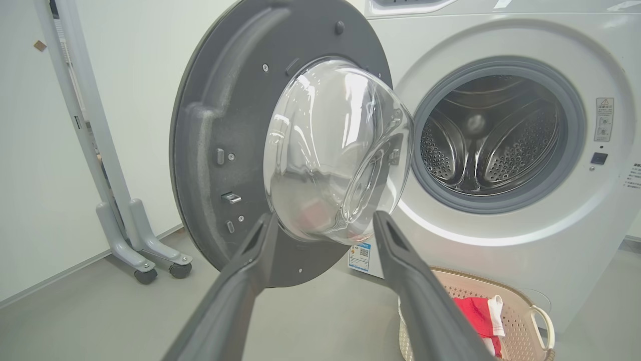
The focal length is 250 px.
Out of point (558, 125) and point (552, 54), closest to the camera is point (552, 54).
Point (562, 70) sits 38.3 centimeters from the camera.
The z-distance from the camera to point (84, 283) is 55.9 centimeters.
